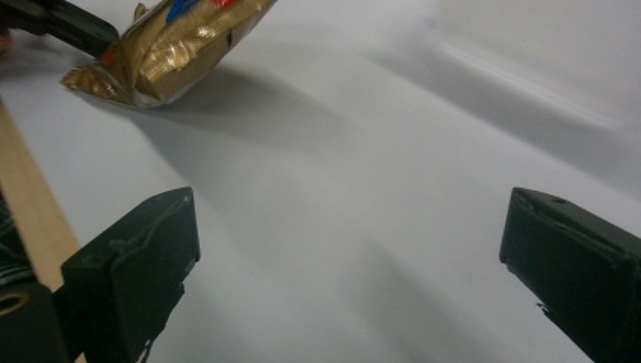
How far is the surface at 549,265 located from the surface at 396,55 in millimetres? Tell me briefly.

roughly 180 mm

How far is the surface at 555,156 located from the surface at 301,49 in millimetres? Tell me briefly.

roughly 172 mm

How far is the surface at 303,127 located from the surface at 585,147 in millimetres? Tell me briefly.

roughly 153 mm

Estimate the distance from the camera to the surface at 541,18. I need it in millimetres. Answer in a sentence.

The camera is 223 mm from the surface at 541,18.

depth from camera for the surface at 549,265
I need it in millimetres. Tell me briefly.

Depth: 75 mm.

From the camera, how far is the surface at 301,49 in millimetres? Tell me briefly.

Close to 236 mm.

